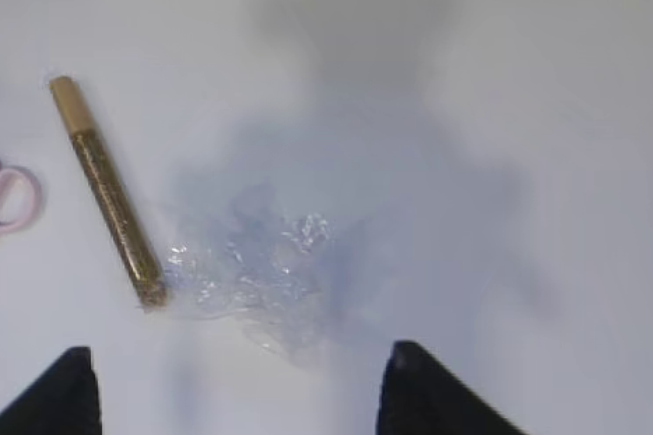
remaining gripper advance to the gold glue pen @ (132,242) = 0.204 m.
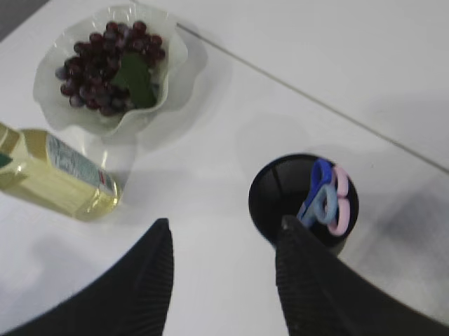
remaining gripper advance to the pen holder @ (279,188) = 0.190 m.
